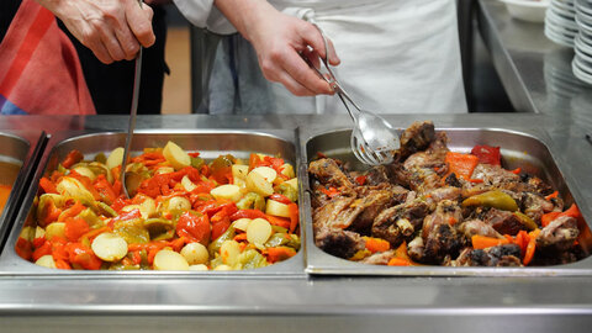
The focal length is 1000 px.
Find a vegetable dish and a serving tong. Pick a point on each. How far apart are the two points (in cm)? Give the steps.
Vegetable dish: pixel (164, 213), depth: about 116.5 cm
Serving tong: pixel (365, 121), depth: about 125.9 cm
Offset across the image: about 26.5 cm
Depth offset = 125.9 - 116.5 = 9.4 cm
Straight-line distance = sqrt(offset across the image^2 + depth offset^2) = sqrt(26.5^2 + 9.4^2) = 28.1 cm
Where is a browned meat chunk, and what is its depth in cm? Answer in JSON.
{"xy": [353, 211], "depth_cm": 115.4}
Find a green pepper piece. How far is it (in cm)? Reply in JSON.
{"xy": [492, 201], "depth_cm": 115.5}
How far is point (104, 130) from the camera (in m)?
1.334
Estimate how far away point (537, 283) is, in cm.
102.3
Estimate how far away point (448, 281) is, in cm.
102.7
